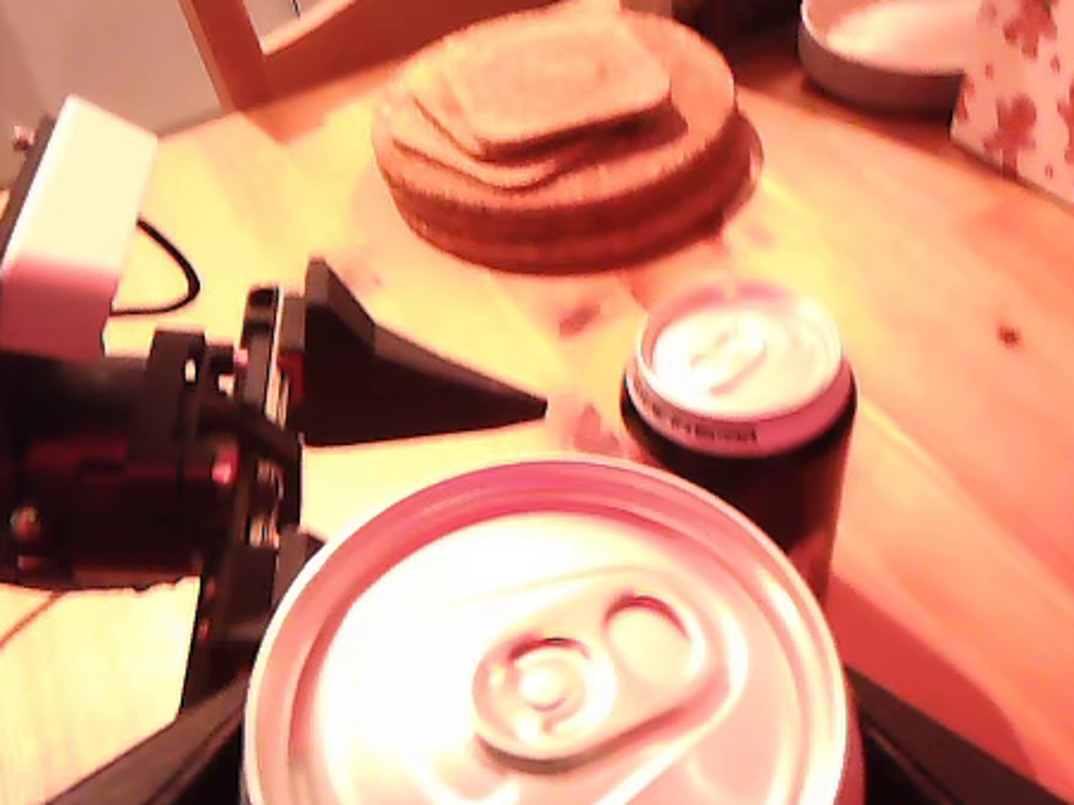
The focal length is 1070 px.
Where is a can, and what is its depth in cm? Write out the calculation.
Pixel: (553, 756)
Edge pixels: (244, 749), (858, 749)
Span in the image = 858 - 244 = 614 px
True span ≈ 5.3 cm
Distance = focal length × true span / span in the image = 1070 × 5.3 / 614 = 9.2 cm
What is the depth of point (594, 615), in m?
0.101
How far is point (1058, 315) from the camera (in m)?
0.448
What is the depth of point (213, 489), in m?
0.270
